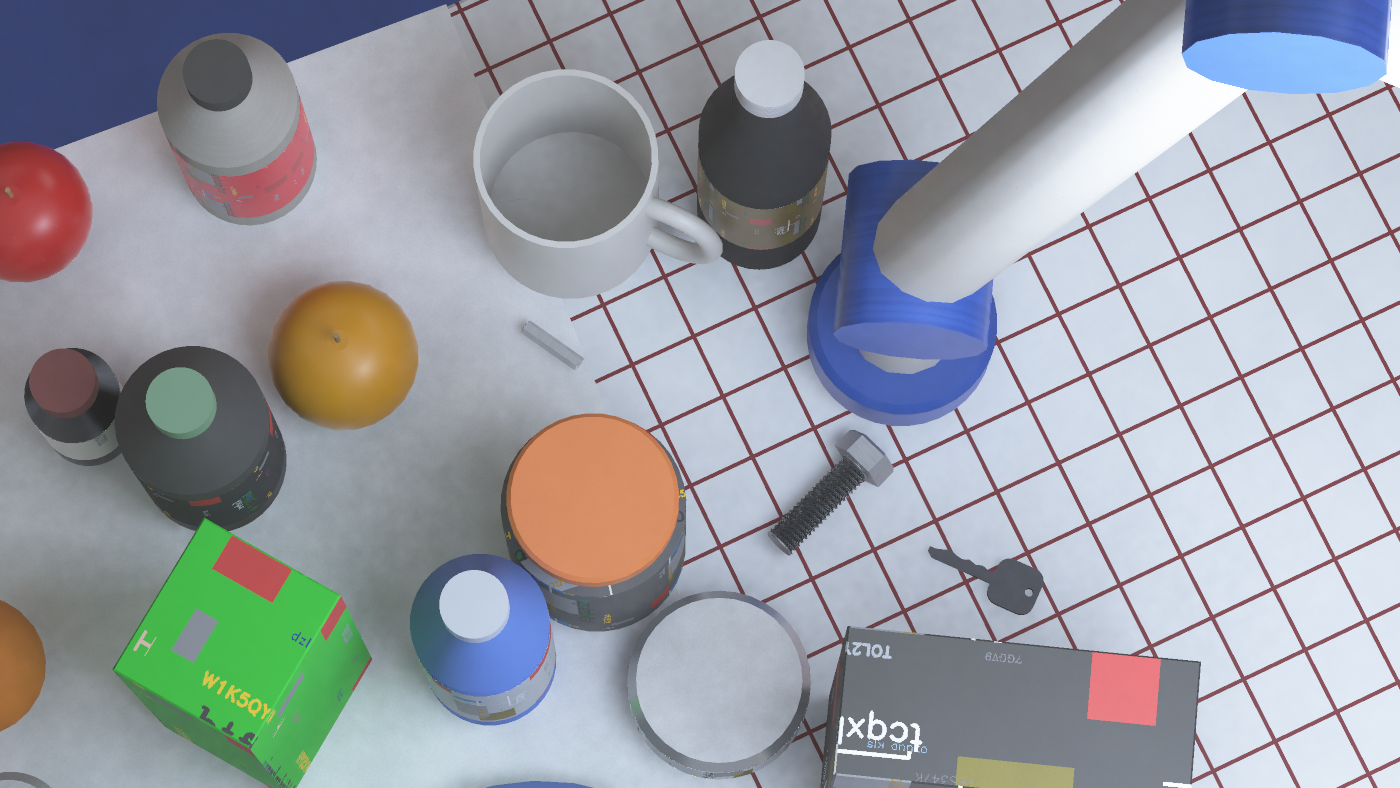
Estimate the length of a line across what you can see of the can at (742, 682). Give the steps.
Real size ≈ 8.5 cm
Edge pixels: (628, 691), (810, 678)
Size in the image = √((810 − 628)² + (691 − 678)²) = 182 px
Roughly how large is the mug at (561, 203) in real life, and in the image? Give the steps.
Real size ≈ 9.3 cm
Edge pixels: (490, 246), (657, 147)
Size in the image = √((657 − 490)² + (246 − 147)²) = 194 px
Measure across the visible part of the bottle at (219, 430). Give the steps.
Real size ≈ 6.7 cm
Edge pixels: (134, 473), (268, 406)
Size in the image = √((268 − 134)² + (473 − 406)²) = 150 px
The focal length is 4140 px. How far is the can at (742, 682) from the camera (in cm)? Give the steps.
Distance = focal length × real size / size in the image = 4140 × 8.5 / 182 = 193.4 cm
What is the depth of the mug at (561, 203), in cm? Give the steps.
Distance = focal length × real size / size in the image = 4140 × 9.3 / 194 = 198.5 cm
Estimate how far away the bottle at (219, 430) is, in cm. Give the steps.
Distance = focal length × real size / size in the image = 4140 × 6.7 / 150 = 184.9 cm
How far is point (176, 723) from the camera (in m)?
1.869
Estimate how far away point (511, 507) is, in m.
1.838
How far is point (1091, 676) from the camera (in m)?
1.737
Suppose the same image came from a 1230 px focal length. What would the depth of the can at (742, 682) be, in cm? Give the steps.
Distance = focal length × real size / size in the image = 1230 × 8.5 / 182 = 57.4 cm
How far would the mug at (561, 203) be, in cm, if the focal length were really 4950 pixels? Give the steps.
Distance = focal length × real size / size in the image = 4950 × 9.3 / 194 = 237.3 cm
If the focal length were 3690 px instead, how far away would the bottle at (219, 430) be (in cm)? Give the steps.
Distance = focal length × real size / size in the image = 3690 × 6.7 / 150 = 164.8 cm
